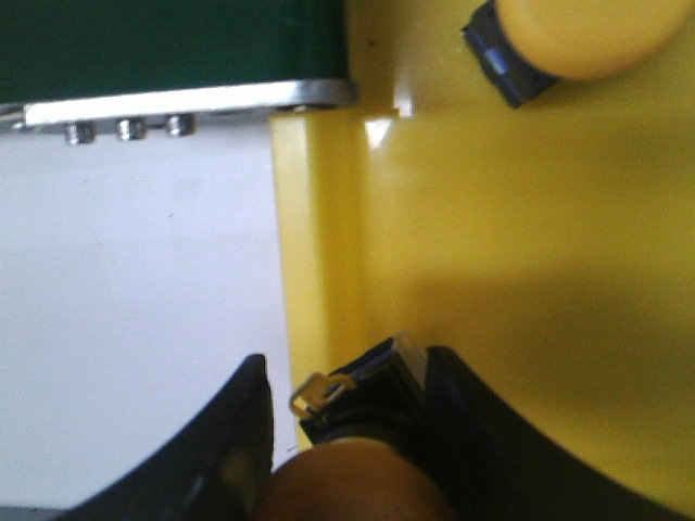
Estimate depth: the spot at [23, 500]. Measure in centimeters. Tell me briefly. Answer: 24.7 cm or so.
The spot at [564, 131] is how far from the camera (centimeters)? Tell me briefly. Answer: The spot at [564, 131] sits about 18.1 cm away.
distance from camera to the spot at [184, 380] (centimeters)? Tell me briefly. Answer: 22.3 cm from the camera.
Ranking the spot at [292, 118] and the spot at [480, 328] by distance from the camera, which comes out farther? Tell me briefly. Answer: It would be the spot at [480, 328].
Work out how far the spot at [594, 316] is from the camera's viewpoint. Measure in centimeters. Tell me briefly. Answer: Maybe 19.0 cm.
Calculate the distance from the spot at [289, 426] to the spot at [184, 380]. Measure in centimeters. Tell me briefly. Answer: Roughly 4.8 cm.
